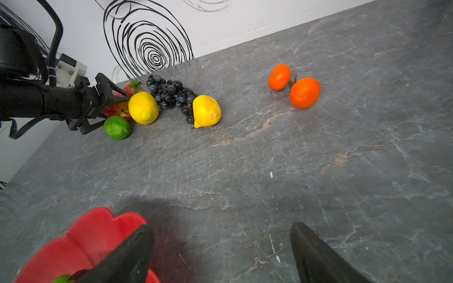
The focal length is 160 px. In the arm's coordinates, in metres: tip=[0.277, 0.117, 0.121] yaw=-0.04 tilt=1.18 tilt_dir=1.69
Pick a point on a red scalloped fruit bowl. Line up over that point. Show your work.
Red scalloped fruit bowl: at (74, 252)
Going straight down, the gripper lands at: (256, 252)
Error right in the picture ~ -0.250 m
Error up in the picture ~ 0.008 m
Picture right, in the arm's axes = (cos(yaw), sin(yaw)) = (cos(-0.04), sin(-0.04)) = (0.999, -0.040)
Picture up, in the arm's axes = (-sin(yaw), cos(yaw)) = (0.040, 0.999)
Move = error right * picture right + error up * picture up = -0.250 * (0.999, -0.040) + 0.008 * (0.040, 0.999) = (-0.249, 0.018) m
Target = tip + move = (0.277, 0.117) + (-0.249, 0.018) = (0.028, 0.135) m
Length of the move = sqrt((-0.249)**2 + 0.018**2) = 0.250 m
Already lined up (within 0.02 m)? 0.250 >= 0.02, so no
